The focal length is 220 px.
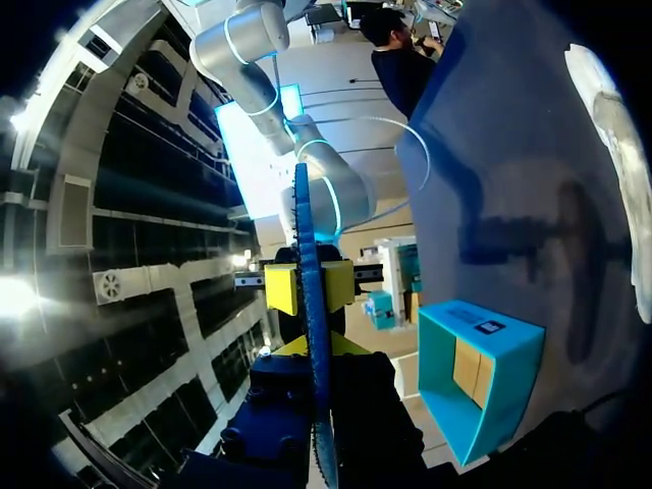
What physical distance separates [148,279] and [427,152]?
4.213 meters

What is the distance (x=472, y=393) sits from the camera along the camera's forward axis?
407 millimetres

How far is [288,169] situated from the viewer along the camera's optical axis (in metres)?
1.626

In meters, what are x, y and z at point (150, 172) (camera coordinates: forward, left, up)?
(2.899, 3.290, 1.463)

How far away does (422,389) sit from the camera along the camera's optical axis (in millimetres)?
547

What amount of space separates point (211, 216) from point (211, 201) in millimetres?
386

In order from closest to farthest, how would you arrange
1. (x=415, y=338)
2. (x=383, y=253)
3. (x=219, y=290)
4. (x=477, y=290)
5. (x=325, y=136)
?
(x=477, y=290) → (x=383, y=253) → (x=325, y=136) → (x=415, y=338) → (x=219, y=290)

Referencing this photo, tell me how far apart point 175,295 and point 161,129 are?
3418 mm

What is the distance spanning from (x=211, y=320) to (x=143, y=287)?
1977 mm

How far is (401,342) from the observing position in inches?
95.63

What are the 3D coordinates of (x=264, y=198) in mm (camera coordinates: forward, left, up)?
(1754, 508, 441)

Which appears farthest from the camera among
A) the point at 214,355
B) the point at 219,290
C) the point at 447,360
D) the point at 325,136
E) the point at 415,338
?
the point at 219,290

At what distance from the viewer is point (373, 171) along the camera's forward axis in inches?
79.93

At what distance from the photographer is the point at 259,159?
1541 mm

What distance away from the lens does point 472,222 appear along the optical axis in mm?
446

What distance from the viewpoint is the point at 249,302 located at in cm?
598.7

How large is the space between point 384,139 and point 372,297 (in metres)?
1.574

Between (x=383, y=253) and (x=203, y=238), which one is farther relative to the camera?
(x=203, y=238)

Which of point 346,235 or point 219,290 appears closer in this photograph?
point 346,235

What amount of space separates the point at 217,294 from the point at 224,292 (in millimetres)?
271

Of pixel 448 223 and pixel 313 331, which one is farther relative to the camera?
pixel 448 223

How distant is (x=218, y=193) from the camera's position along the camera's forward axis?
495.4cm

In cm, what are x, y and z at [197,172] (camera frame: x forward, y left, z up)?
(420.2, 297.9, 181.4)
